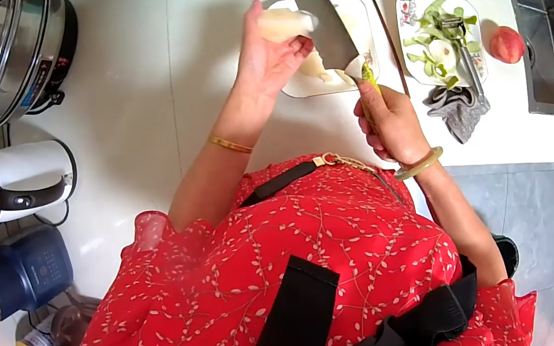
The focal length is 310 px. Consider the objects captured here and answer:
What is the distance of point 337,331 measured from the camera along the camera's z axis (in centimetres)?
15.1

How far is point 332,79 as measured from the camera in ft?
1.73

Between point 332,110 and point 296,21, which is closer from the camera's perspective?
point 296,21

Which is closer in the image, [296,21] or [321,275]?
[321,275]

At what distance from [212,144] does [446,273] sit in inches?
10.88

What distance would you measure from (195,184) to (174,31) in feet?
1.25

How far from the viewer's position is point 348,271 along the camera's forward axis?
0.578 feet

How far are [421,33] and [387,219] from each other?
1.531 feet

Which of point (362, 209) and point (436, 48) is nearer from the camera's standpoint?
point (362, 209)

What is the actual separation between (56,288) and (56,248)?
10.3 cm

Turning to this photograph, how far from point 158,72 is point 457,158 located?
1.39m

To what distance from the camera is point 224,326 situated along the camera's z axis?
153 mm

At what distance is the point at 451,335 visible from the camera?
5.99 inches

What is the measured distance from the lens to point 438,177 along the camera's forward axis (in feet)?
0.96

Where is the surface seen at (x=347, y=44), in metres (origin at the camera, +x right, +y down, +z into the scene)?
(0.081, -0.147, 0.319)

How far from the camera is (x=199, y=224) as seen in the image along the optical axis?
1.013 ft

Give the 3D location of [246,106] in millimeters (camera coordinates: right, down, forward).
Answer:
(-35, -77, 347)

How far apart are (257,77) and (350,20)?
0.28m

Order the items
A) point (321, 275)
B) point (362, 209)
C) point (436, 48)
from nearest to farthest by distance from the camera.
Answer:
1. point (321, 275)
2. point (362, 209)
3. point (436, 48)

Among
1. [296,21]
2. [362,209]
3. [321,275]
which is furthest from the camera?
[296,21]

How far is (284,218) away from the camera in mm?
214

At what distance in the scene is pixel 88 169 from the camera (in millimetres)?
609

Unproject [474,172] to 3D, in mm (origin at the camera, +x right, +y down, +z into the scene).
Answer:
(1001, -23, 1308)
